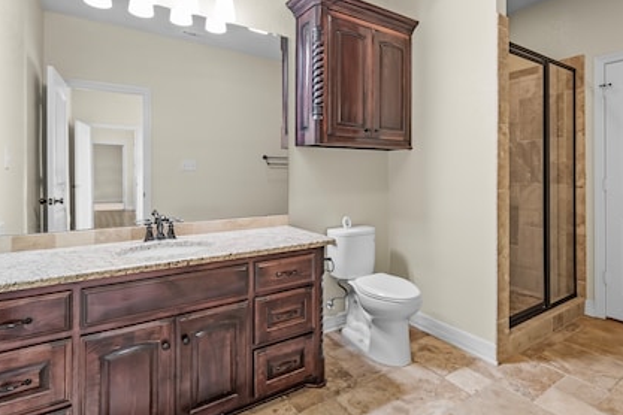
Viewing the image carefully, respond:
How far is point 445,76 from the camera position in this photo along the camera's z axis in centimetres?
240

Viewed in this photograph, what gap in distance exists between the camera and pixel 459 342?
2.45 meters

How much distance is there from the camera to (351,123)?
2.33 meters

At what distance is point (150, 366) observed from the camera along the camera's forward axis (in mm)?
1639

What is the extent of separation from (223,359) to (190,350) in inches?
6.4

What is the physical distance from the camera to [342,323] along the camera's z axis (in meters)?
2.80

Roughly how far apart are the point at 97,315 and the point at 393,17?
236cm

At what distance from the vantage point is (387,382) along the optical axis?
2.10m

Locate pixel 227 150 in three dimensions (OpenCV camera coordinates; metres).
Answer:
(-0.48, -0.36, 2.28)

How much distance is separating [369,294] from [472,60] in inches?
62.8

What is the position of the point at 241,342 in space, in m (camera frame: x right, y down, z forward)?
(-0.30, 0.61, 1.82)

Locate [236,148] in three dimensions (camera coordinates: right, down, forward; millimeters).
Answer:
(-437, -370, 2304)

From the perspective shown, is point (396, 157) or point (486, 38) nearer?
point (486, 38)

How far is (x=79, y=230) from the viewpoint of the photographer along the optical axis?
1.97m

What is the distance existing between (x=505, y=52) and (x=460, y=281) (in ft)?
4.87

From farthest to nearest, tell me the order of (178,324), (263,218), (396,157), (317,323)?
(396,157) > (263,218) > (317,323) > (178,324)

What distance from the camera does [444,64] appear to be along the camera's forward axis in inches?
94.6

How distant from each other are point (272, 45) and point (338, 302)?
1.84 meters

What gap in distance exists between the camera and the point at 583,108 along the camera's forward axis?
271cm

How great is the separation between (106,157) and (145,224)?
39 cm

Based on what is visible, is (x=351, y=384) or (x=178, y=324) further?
(x=351, y=384)

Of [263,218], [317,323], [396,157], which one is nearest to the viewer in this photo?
[317,323]

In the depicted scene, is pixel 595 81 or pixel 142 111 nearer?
pixel 142 111
